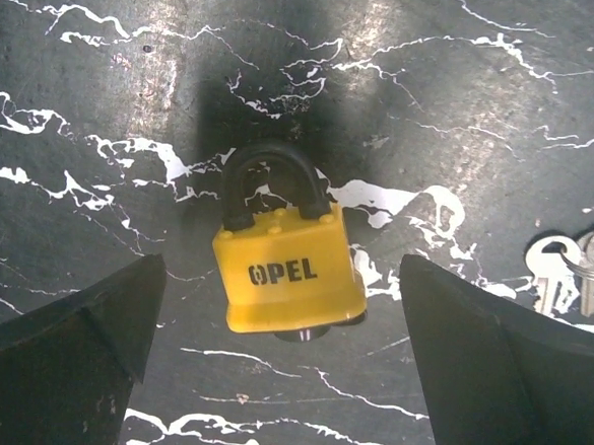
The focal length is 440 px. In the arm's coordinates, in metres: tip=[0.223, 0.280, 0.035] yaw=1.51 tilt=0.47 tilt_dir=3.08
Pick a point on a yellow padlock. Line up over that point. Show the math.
Yellow padlock: at (293, 285)
Spot straight below the gripper: (263, 258)
Offset right in the image ≈ 0.009 m
Offset up in the image ≈ -0.004 m
Image right, in the arm's axes = (cos(yaw), sin(yaw)) = (cos(1.51), sin(1.51)) = (0.061, 0.998)
Image up, in the arm's axes = (-sin(yaw), cos(yaw)) = (-0.998, 0.061)
Move = offset right × image right + offset up × image up = 0.009 × (0.061, 0.998) + (-0.004) × (-0.998, 0.061) = (0.005, 0.009) m
Target = tip + move = (0.223, 0.280) + (0.005, 0.009) = (0.228, 0.289) m
Length of the move = √(0.005² + 0.009²) = 0.010 m
Lined up before moving (within 0.02 m)? 0.010 < 0.02, so yes
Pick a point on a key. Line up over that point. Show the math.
Key: at (544, 263)
Spot straight below the gripper: (263, 258)
Offset right in the image ≈ 0.108 m
Offset up in the image ≈ -0.011 m
Image right, in the arm's axes = (cos(yaw), sin(yaw)) = (cos(1.51), sin(1.51)) = (0.061, 0.998)
Image up, in the arm's axes = (-sin(yaw), cos(yaw)) = (-0.998, 0.061)
Move = offset right × image right + offset up × image up = 0.108 × (0.061, 0.998) + (-0.011) × (-0.998, 0.061) = (0.018, 0.107) m
Target = tip + move = (0.223, 0.280) + (0.018, 0.107) = (0.241, 0.387) m
Length of the move = √(0.018² + 0.107²) = 0.109 m
Lined up before moving (within 0.02 m)? 0.109 ≥ 0.02, so no
